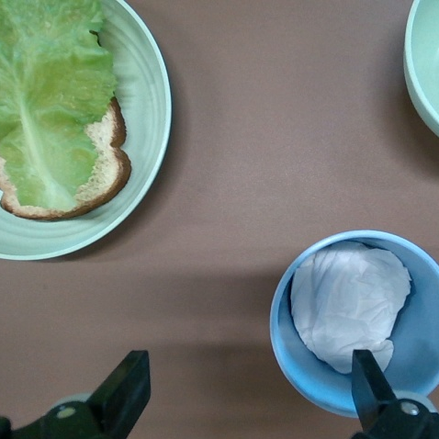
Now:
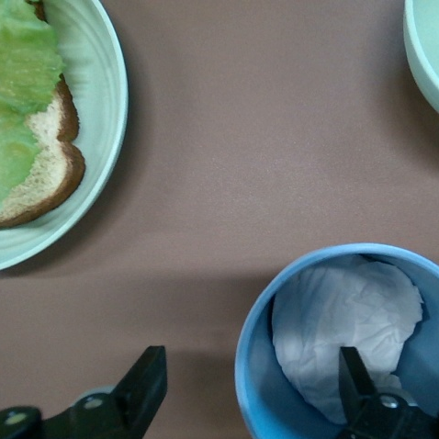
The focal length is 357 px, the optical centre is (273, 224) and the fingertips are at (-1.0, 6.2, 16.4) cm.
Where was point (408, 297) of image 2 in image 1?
[400, 276]
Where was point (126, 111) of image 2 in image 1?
[170, 122]
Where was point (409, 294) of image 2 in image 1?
[400, 274]
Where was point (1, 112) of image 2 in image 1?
[66, 122]
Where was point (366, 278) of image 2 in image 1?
[367, 262]
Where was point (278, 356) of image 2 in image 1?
[296, 324]
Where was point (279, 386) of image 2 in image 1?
[297, 346]
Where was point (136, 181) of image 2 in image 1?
[174, 181]
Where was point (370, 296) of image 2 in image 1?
[370, 276]
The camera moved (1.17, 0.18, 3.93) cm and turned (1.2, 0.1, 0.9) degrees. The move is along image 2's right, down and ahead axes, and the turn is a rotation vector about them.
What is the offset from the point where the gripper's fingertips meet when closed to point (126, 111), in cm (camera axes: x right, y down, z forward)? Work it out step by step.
In image 1: (170, 122)
Lens distortion: small
Corrected for the turn = (170, 122) rotated by (-1.2, -0.1, -0.9) degrees = (168, 132)
Shift in x = 168 − 126 = 42 px
Pixels from centre = 168 − 273 = -105 px
Depth = (focal length × move right − pixels from centre × move ahead) / shift = (357 × 1.17 − (-105) × 3.93) / 42 = (417.69 − (-412.65)) / 42 = 830.34 / 42 = 19.8 cm
Right of the camera ≈ -8.3 cm
Down from the camera ≈ -6.3 cm
Offset = (right, down, depth) − fingertips = (-8.3, -6.3, 19.8) − (-1.0, 6.2, 16.4) = (-7.3, -12.5, 3.4) cm
If I closed now, would that point be between the fingertips? no
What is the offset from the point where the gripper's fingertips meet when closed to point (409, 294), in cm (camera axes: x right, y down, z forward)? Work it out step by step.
In image 1: (400, 274)
Lens distortion: small, but there's too little parallax to triangulate reliably
Depth by eye ≈ 15.6 cm
Right of the camera = (x − centre x) × depth / focal length = (409 − 273) × 15.6 / 357 = 5.9 cm
Down from the camera = (y − centre y) × depth / focal length = (294 − 224) × 15.6 / 357 = 3.1 cm
Offset = (right, down, depth) − fingertips = (5.9, 3.1, 15.6) − (-1.0, 6.2, 16.4) = (6.9, -3.1, -0.8) cm
If I closed now, would that point be between the fingertips? no
